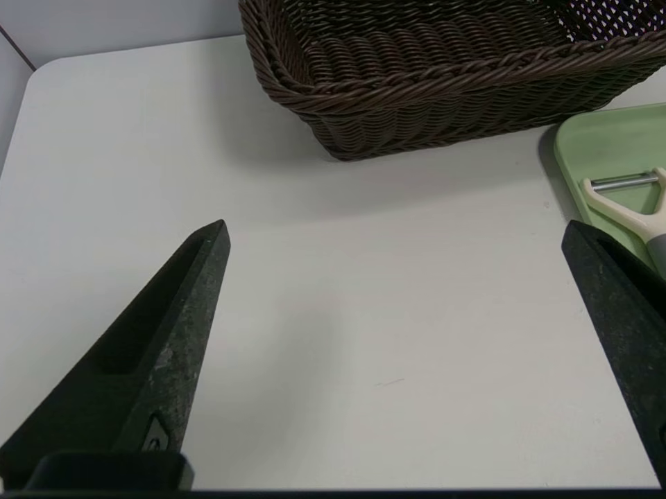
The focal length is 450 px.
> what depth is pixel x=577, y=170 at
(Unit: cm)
32.0 cm
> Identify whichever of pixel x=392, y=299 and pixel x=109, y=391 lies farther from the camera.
pixel x=392, y=299
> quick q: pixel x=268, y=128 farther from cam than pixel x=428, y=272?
yes
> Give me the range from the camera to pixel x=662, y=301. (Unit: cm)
8.4 cm
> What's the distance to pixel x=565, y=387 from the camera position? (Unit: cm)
25.6 cm
